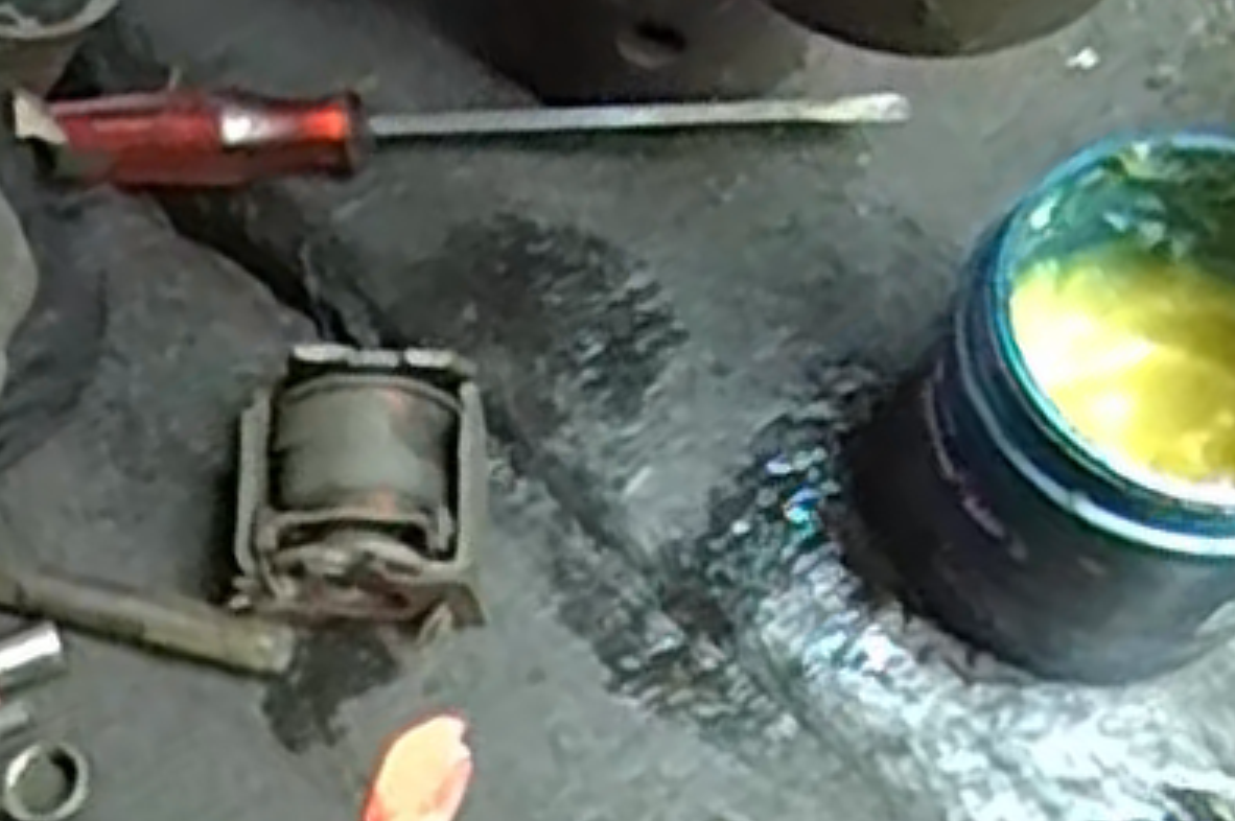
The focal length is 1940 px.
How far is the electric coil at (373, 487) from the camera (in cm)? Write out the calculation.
Edge pixels: (357, 346), (357, 622)
Real size across the line of sight ≈ 6.6 cm
Size in the image = 622 − 346 = 276 px
Depth = focal length × real size / size in the image = 1940 × 6.6 / 276 = 46.4 cm
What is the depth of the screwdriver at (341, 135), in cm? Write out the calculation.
Edge pixels: (12, 124), (901, 124)
Real size across the line of sight ≈ 23.7 cm
Size in the image = 901 − 12 = 889 px
Depth = focal length × real size / size in the image = 1940 × 23.7 / 889 = 51.7 cm
